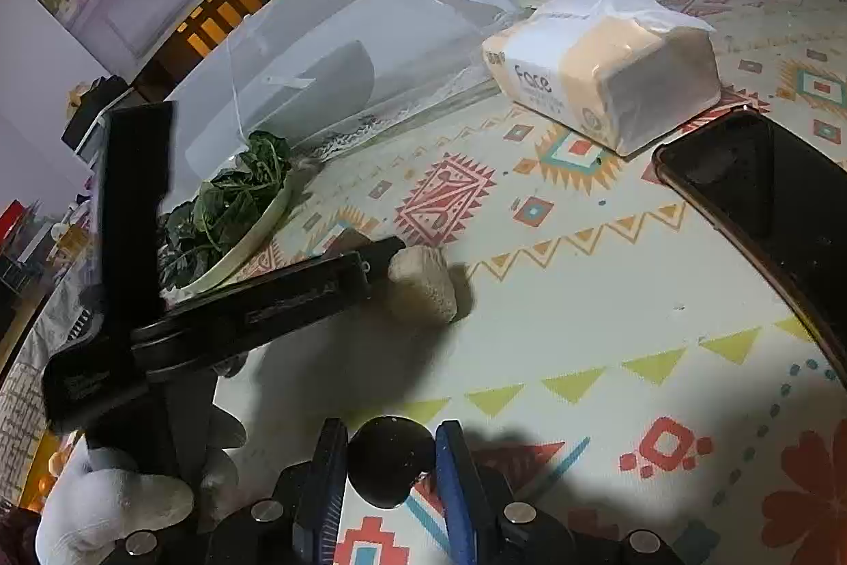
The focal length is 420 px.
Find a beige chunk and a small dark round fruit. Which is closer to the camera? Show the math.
Beige chunk: at (421, 296), depth ≈ 18.1 cm
Small dark round fruit: at (391, 450), depth ≈ 11.4 cm
Comparison: 11.4 < 18.1
Closer to the camera: small dark round fruit
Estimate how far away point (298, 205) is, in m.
0.395
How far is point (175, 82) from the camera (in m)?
1.465
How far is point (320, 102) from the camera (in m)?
0.376
